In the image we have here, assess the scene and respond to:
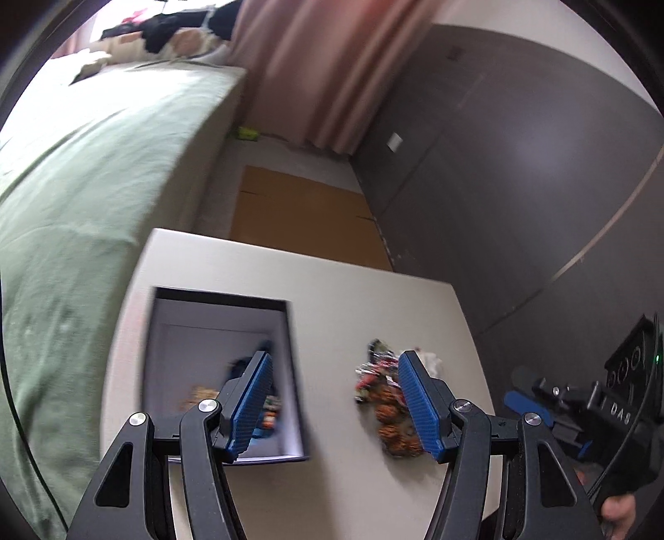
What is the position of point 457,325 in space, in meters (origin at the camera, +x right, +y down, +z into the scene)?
(0.185, 0.055, 0.349)

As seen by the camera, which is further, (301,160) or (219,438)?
(301,160)

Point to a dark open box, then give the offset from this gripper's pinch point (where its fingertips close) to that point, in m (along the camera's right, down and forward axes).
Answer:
(216, 374), offset (-0.096, 0.035, 0.054)

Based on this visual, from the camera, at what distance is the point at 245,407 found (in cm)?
7.9

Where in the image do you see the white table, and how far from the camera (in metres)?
(349, 299), 0.296 metres

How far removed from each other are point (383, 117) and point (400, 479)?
1.599m

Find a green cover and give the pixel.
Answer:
(83,187)

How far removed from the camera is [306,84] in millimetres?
1055

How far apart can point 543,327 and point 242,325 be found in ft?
2.197

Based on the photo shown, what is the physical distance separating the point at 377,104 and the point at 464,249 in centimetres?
111.2

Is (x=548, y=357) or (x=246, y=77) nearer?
(x=548, y=357)

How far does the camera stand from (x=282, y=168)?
122.6 centimetres

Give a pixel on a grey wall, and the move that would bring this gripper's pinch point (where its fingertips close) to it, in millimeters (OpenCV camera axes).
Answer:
[519, 166], offset (554, -399, 420)

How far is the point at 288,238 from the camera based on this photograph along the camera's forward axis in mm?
945

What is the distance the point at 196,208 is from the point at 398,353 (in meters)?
0.703

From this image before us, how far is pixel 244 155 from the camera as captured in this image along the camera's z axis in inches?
46.18

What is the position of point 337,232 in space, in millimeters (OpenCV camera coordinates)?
(13, -242, 1087)

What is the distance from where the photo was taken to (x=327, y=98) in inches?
45.39

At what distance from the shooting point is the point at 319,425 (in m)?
0.199

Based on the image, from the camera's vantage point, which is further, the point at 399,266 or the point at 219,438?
the point at 399,266

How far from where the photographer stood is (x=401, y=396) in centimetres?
20.7
